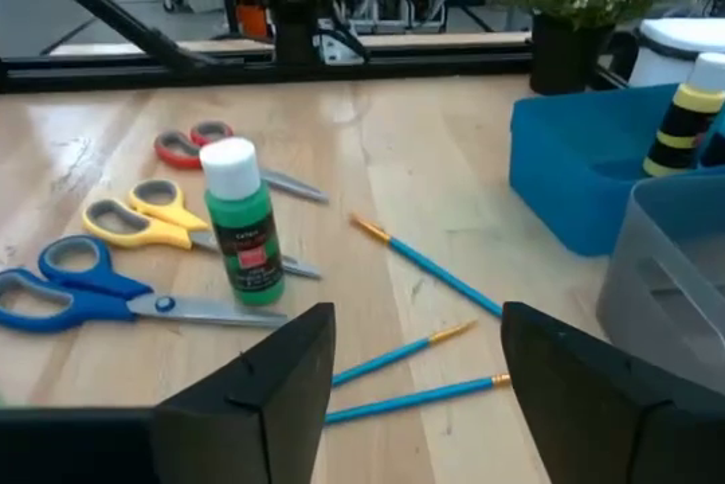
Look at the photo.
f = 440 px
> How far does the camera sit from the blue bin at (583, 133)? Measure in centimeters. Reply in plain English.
The distance between the lens and the blue bin at (583, 133) is 37.5 centimeters.
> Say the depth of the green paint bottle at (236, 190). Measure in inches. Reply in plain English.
The range from the camera to the green paint bottle at (236, 190) is 8.5 inches.
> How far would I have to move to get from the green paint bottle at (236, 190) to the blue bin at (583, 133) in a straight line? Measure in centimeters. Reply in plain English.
Straight-line distance, the green paint bottle at (236, 190) to the blue bin at (583, 133): 30.3 centimeters.
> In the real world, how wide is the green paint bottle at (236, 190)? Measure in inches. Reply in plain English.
A gripper closing on the green paint bottle at (236, 190) needs an opening of about 1.2 inches.
